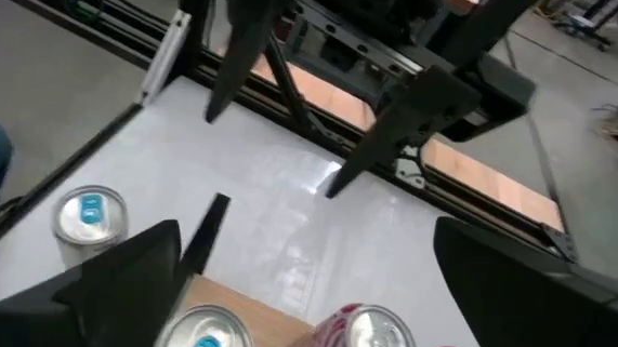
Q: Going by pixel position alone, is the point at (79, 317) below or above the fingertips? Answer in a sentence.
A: In the 2D image, the point at (79, 317) is below the fingertips.
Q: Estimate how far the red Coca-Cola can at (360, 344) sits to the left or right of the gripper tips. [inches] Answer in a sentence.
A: The sideways correction needed to align the end effector with the red Coca-Cola can at (360, 344) is 1.9 in to the right.
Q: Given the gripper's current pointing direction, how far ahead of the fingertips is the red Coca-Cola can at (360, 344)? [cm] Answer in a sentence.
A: Along where the gripper points, the separation between its tips and the red Coca-Cola can at (360, 344) is 8.2 cm.
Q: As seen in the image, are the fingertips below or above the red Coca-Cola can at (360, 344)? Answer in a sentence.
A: The fingertips appear above the red Coca-Cola can at (360, 344) in the image.
